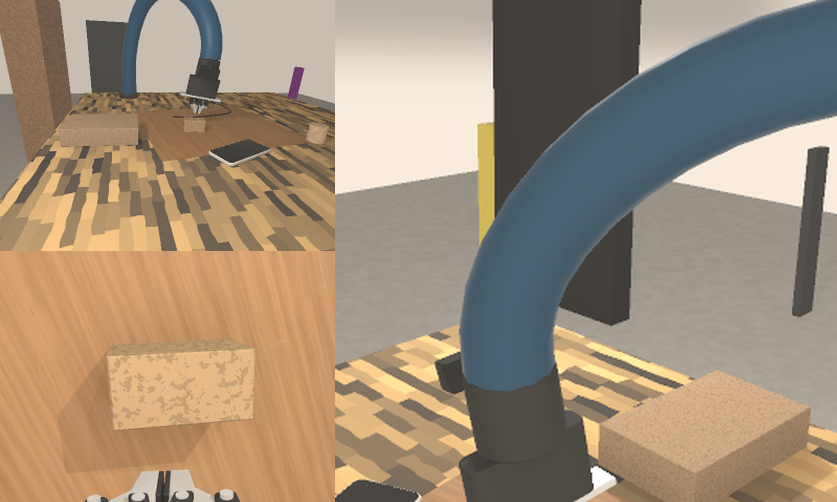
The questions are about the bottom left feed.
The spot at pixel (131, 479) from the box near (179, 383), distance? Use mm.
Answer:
77
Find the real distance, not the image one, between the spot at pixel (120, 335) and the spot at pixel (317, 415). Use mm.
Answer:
122
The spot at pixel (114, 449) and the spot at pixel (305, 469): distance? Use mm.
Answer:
116
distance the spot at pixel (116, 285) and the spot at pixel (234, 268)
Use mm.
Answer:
59
